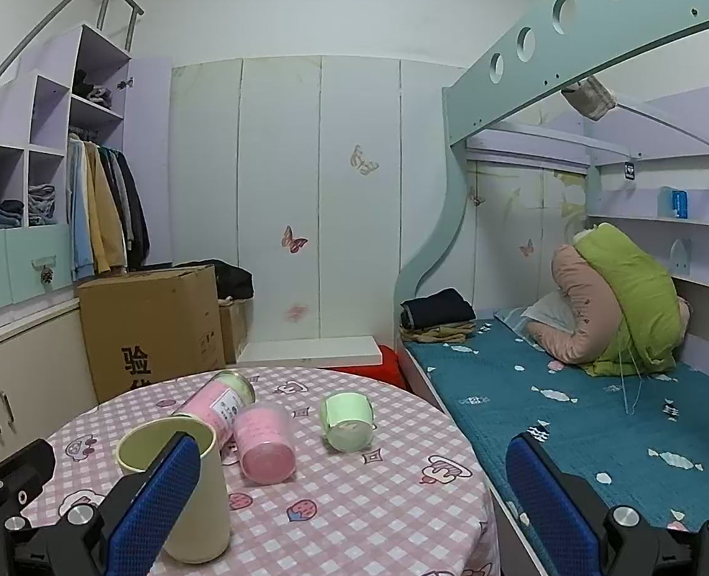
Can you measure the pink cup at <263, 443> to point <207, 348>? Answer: roughly 1.03 metres
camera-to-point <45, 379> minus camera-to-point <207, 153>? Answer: roughly -0.84 metres
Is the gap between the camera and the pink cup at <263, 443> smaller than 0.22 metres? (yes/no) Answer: no
